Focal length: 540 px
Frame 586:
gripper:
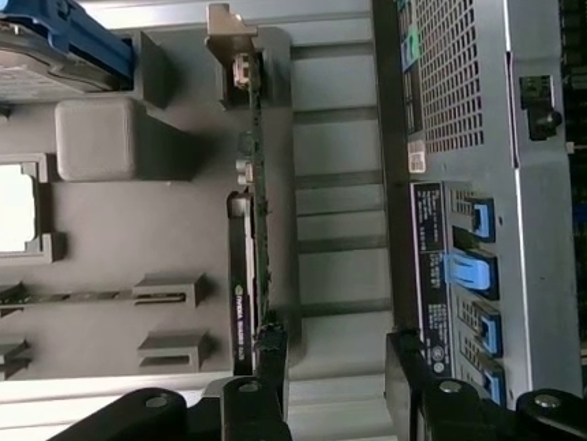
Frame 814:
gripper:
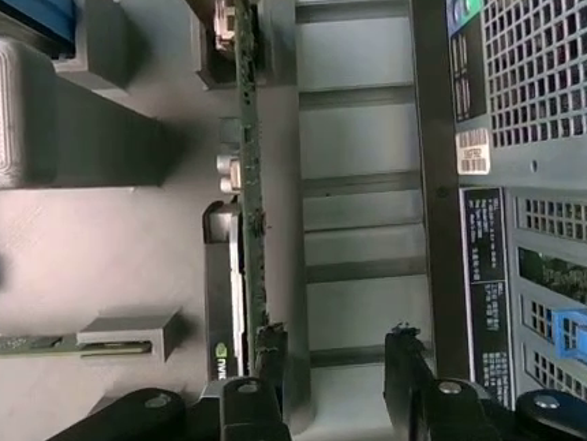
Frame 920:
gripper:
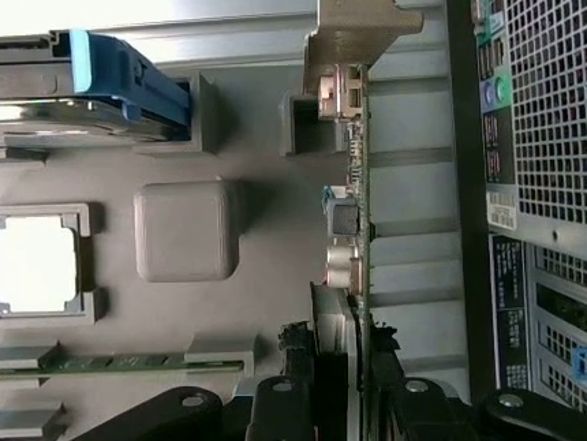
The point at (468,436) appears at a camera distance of 3.4 inches.
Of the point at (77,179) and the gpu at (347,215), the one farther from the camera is the point at (77,179).
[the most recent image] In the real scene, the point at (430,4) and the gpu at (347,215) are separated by 7.5 inches, point to point.
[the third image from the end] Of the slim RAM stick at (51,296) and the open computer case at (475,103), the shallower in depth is the open computer case.
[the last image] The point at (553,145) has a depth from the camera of 8.3 inches.
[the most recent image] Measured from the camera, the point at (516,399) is 4.1 inches away.
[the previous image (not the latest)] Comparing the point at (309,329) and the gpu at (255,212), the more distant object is the point at (309,329).
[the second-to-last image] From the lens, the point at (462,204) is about 9.1 inches away.
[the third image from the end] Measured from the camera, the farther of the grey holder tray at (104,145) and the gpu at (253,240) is the gpu.
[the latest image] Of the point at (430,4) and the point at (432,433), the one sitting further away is the point at (430,4).
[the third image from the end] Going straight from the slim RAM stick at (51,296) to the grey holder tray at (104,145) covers 6.9 inches.
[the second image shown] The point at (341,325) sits 9.9 inches from the camera.
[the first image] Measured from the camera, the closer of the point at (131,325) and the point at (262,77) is the point at (262,77).
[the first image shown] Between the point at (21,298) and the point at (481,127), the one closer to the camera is the point at (481,127).
